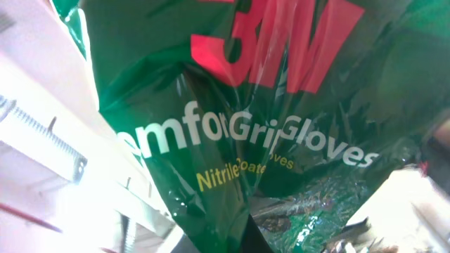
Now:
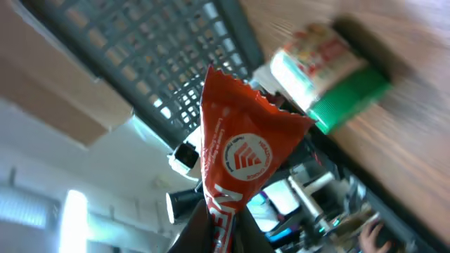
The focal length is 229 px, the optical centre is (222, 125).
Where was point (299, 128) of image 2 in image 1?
moved
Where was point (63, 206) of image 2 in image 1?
[88, 165]
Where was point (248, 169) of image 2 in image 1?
moved
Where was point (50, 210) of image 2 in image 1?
[76, 165]
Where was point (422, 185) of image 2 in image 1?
out of view
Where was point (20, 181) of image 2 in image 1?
[57, 131]
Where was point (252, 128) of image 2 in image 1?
moved
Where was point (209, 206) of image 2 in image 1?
moved
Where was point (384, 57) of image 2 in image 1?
out of view
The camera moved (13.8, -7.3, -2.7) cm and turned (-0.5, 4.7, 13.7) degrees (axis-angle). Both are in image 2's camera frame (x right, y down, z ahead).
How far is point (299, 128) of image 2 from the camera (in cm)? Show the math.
In image 1: it moved, so can't triangulate
Depth by eye ≈ 7.4 cm
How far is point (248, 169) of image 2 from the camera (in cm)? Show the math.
In image 1: it moved, so can't triangulate
Depth by eye ≈ 7.2 cm
